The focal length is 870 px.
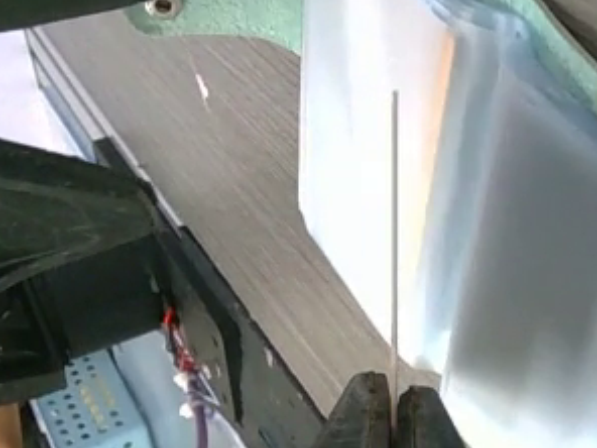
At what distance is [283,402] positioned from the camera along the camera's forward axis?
1.245 ft

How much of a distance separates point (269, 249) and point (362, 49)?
15.3 centimetres

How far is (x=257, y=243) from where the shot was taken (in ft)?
1.118

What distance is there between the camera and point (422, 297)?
193 mm

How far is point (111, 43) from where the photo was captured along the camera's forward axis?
460 millimetres

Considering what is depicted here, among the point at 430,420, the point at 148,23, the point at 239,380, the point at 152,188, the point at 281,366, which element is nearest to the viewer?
the point at 430,420

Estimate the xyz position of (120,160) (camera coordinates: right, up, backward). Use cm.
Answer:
(-10.1, 3.5, -52.5)

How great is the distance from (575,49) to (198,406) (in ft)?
1.428

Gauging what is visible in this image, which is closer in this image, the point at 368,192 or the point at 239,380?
the point at 368,192

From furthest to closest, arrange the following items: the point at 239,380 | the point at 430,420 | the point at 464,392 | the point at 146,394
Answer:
the point at 146,394 → the point at 239,380 → the point at 464,392 → the point at 430,420

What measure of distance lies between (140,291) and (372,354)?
224 mm

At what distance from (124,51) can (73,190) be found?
0.928ft

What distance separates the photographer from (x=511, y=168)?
149mm

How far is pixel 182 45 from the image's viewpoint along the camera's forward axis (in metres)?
0.349

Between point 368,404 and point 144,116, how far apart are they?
1.129 feet

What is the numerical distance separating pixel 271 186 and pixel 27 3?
0.103 m

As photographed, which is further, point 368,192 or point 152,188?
point 152,188

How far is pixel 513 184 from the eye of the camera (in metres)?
0.151

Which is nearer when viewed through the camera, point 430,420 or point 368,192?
point 430,420

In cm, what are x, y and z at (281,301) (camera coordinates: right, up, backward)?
(-0.6, -3.0, -33.6)

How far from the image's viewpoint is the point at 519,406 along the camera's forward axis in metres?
0.171

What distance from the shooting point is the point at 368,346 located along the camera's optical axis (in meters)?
0.268

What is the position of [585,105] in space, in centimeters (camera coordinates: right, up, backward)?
(4.5, 1.8, -13.2)
